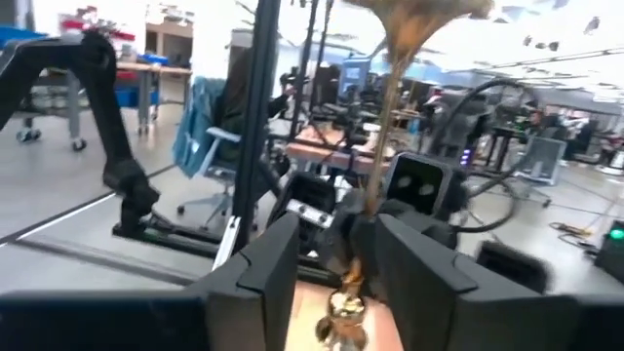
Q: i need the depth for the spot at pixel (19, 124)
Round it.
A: 3.5 m
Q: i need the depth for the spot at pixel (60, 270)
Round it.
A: 1.7 m
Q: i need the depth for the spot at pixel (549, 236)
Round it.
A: 3.3 m
